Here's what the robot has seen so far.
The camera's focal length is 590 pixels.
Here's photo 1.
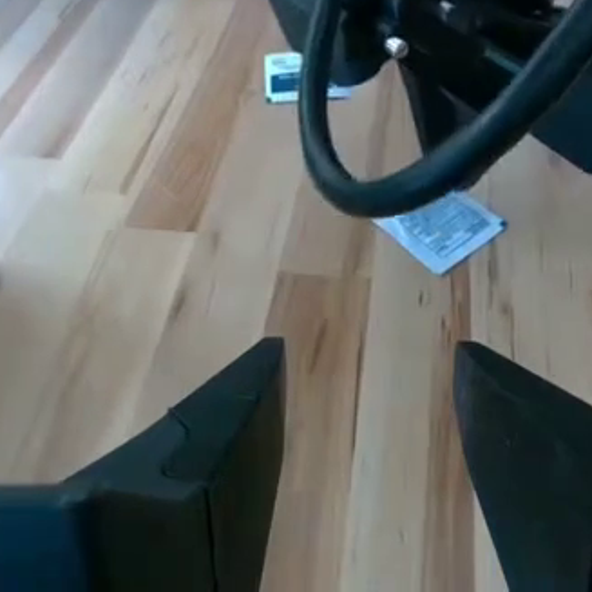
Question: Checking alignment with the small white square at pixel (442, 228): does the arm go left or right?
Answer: Right

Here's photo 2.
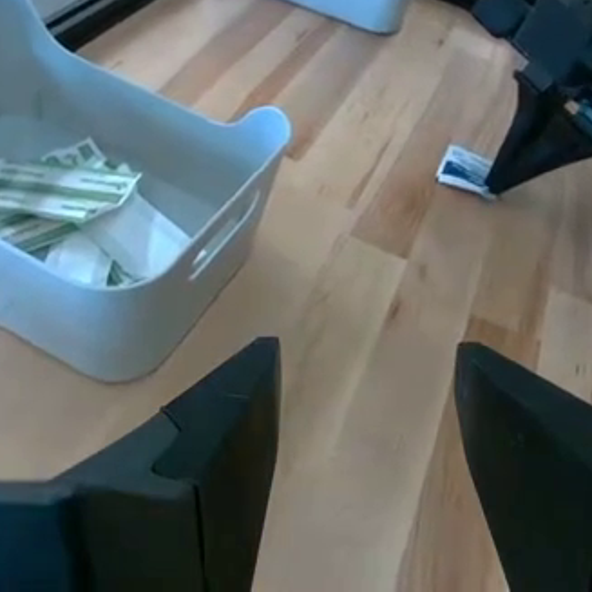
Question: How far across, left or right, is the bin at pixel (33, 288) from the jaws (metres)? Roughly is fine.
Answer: 0.12 m to the left

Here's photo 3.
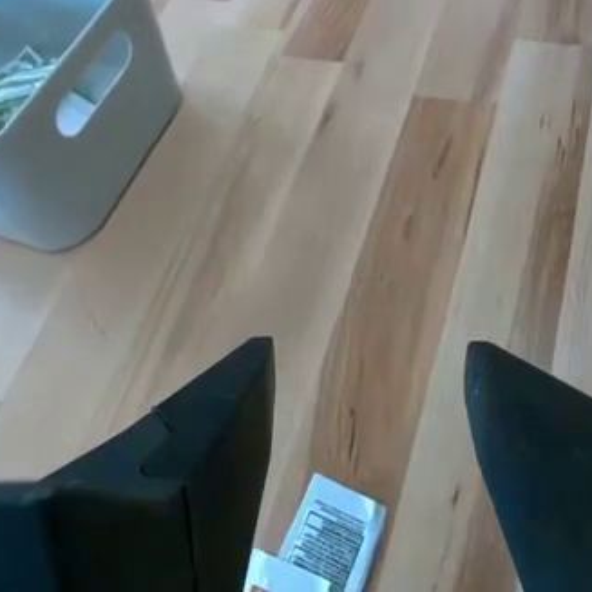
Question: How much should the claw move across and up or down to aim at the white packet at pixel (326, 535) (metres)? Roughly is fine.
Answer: 0.01 m to the left and 0.11 m down

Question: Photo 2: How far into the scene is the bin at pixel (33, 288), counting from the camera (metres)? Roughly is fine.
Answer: Roughly 0.22 m

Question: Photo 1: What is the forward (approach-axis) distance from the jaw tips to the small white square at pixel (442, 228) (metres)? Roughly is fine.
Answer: Roughly 0.18 m

